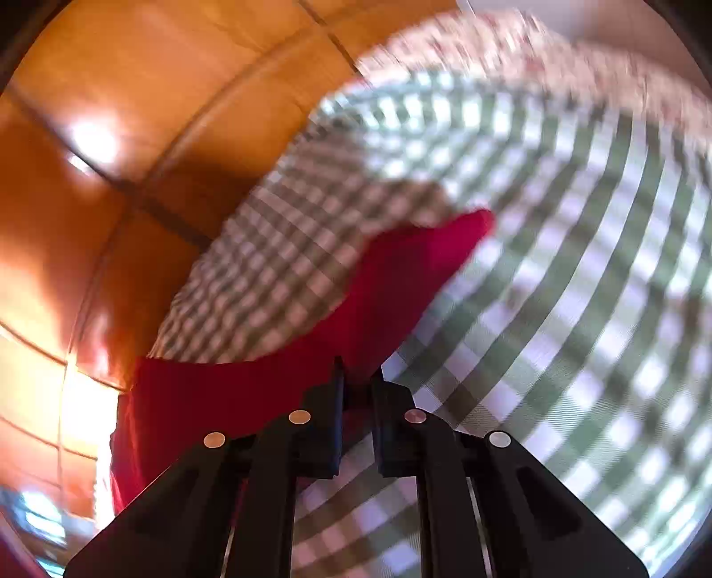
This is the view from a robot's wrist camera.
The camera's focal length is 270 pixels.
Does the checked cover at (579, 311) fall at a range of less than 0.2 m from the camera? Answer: Yes.
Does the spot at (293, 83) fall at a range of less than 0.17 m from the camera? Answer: No.
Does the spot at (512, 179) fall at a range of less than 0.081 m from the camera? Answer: No.
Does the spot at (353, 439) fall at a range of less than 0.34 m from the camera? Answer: Yes.
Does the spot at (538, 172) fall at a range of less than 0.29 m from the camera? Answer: Yes.
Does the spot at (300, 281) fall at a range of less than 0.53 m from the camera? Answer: Yes.
